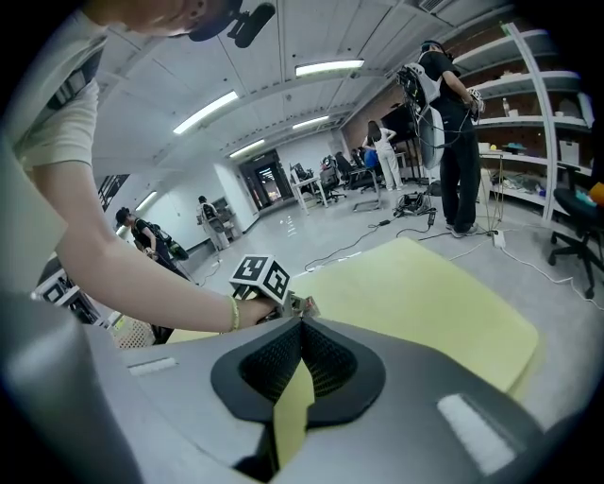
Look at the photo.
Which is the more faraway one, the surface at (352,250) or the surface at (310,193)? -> the surface at (310,193)
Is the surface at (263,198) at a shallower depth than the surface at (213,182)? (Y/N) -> N
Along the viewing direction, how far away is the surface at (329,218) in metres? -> 2.4m
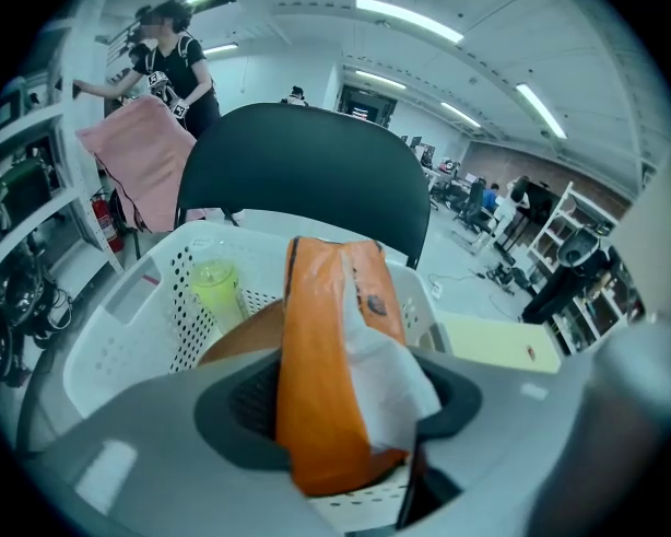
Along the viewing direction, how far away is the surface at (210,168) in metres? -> 0.2m
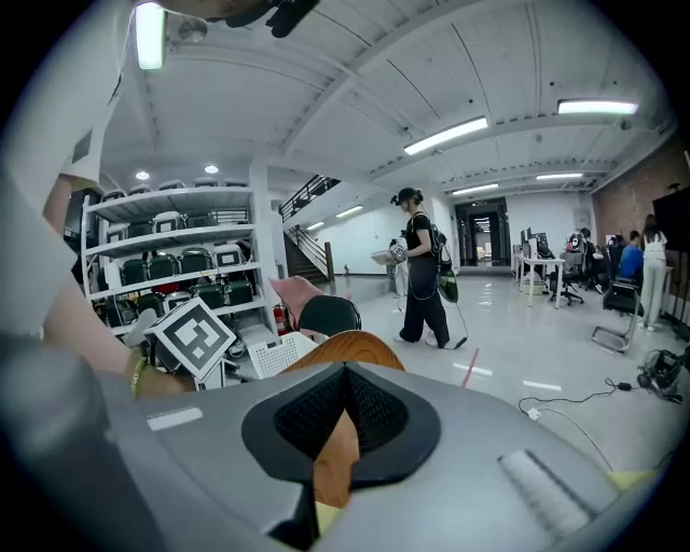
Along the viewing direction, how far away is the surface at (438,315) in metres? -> 1.4m
